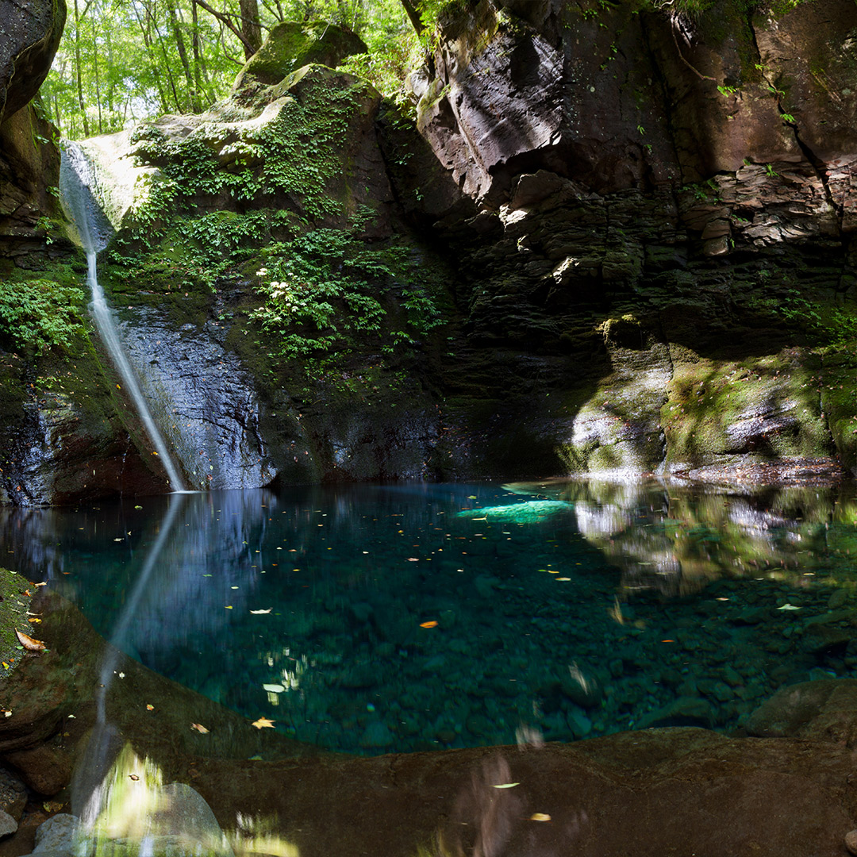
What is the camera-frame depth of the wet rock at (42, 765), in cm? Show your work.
Opposite edges: (3, 759), (72, 759)
Real size parallel to the image plane ≈ 25.4 cm
Size in the image = 72 − 3 = 69 px
Focal length ≈ 590 px
Distance = focal length × real size ÷ size in the image = 590 × 25.4 ÷ 69 = 217.2 cm
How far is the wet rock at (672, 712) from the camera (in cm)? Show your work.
Opposite edges: (638, 721), (714, 721)
Real size parallel to the image plane ≈ 33.3 cm
Size in the image = 714 − 638 = 76 px
Distance = focal length × real size ÷ size in the image = 590 × 33.3 ÷ 76 = 258.5 cm
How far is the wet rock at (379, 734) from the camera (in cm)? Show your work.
Opposite edges: (361, 738), (393, 738)
Real size parallel to the image plane ≈ 14.0 cm
Size in the image = 393 − 361 = 32 px
Distance = focal length × real size ÷ size in the image = 590 × 14.0 ÷ 32 = 258.1 cm
